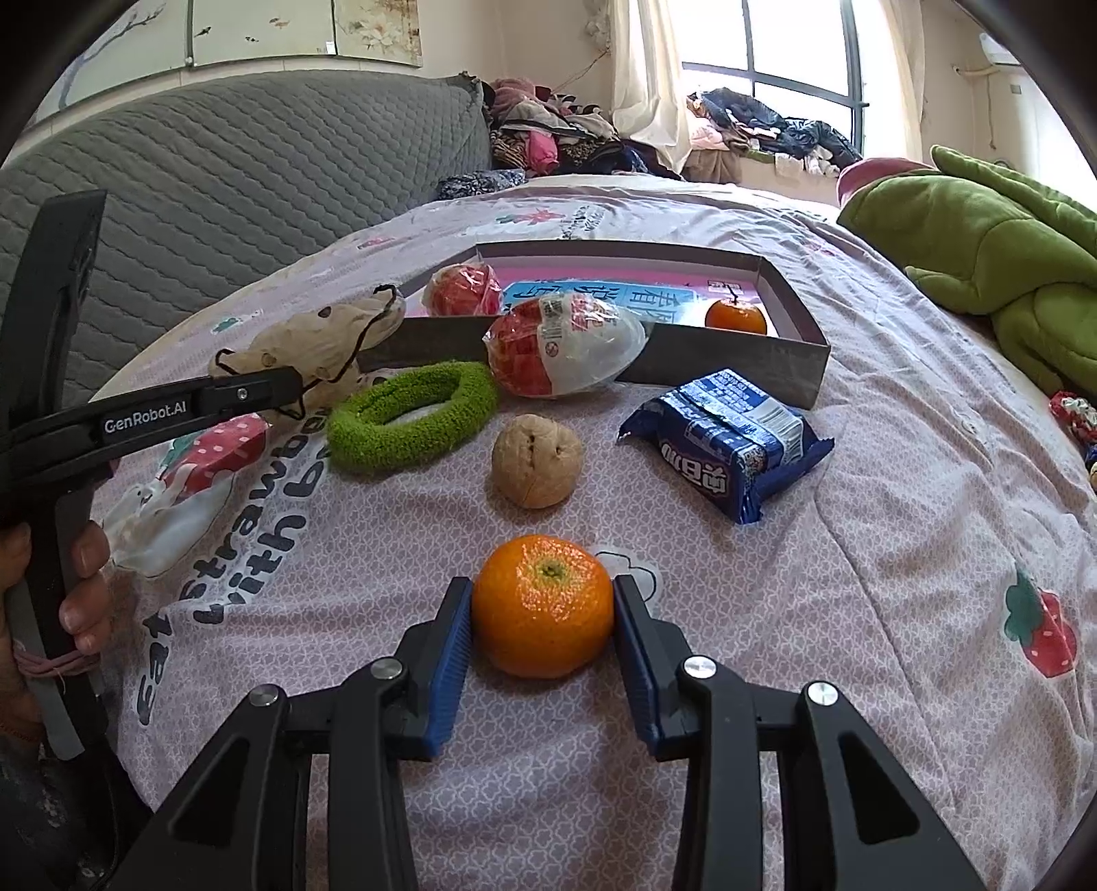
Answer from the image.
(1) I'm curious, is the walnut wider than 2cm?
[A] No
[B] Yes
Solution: B
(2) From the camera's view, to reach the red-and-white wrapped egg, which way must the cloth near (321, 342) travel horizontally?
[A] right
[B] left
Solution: A
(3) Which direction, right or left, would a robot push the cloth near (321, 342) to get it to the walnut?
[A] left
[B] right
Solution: B
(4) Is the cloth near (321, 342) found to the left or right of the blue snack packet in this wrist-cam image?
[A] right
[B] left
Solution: B
